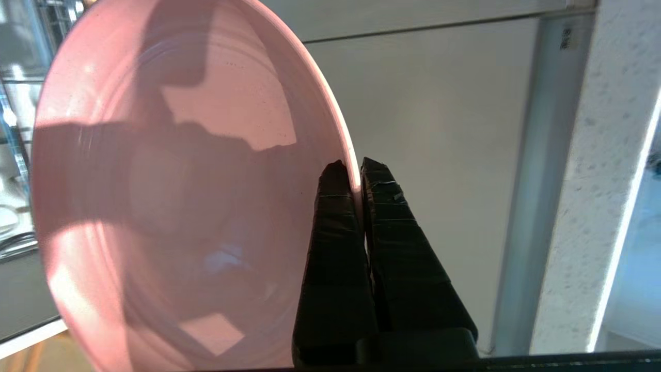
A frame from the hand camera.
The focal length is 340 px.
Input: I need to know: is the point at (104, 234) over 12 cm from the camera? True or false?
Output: True.
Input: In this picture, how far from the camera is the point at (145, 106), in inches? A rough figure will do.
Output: ~7 in.
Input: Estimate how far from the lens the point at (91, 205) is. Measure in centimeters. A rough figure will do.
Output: ~21 cm.
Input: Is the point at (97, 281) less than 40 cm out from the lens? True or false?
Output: True.
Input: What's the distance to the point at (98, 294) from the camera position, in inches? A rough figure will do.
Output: ~8 in.
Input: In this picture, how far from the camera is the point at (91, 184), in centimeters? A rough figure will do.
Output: ~20 cm.
